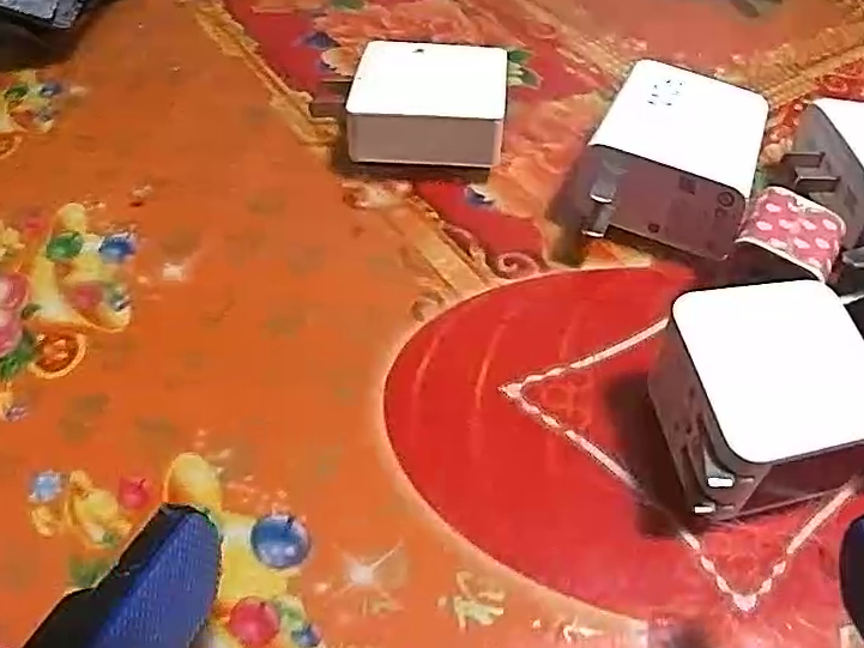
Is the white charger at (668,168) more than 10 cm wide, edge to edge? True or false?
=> false
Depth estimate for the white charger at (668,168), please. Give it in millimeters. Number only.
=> 209
